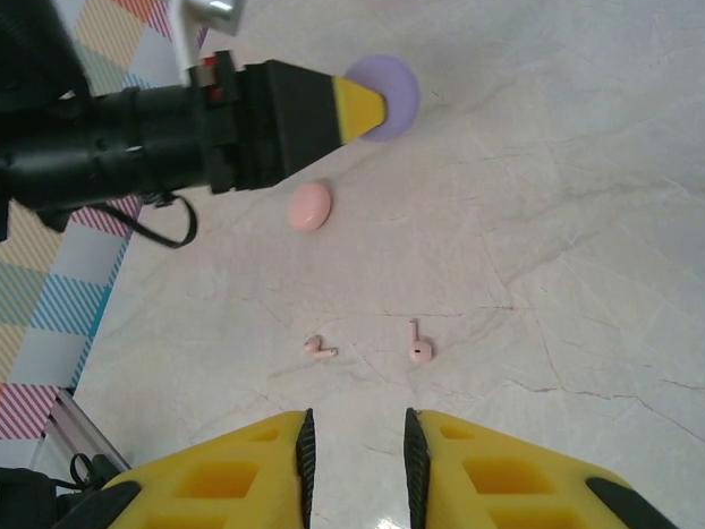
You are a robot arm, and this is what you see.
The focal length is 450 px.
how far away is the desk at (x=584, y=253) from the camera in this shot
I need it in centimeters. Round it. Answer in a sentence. Seen from the camera, the desk at (x=584, y=253) lies at a depth of 27 cm.
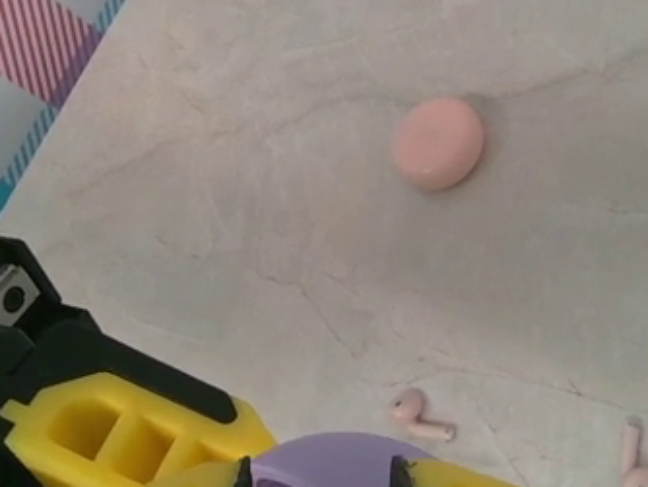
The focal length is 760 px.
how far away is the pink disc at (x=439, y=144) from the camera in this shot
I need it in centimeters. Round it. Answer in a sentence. Seen from the camera, the pink disc at (x=439, y=144) lies at a depth of 38 cm.
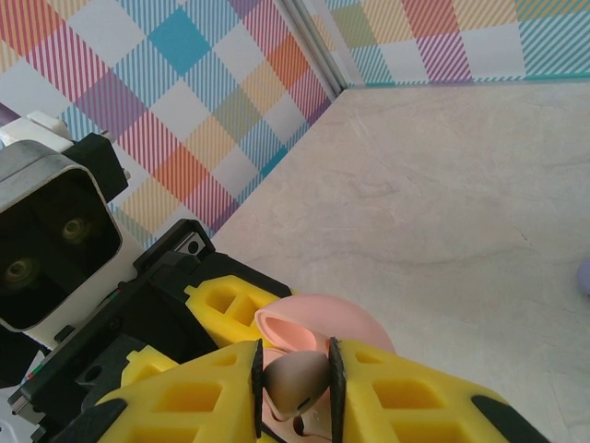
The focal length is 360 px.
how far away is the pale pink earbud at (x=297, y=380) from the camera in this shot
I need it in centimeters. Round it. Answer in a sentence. Seen from the camera, the pale pink earbud at (x=297, y=380) lies at a depth of 8 cm.
